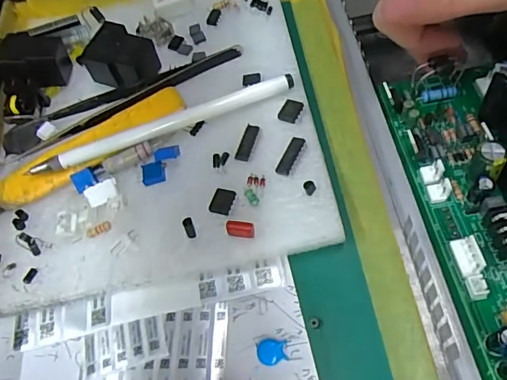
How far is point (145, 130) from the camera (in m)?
0.212
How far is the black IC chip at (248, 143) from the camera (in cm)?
20.9
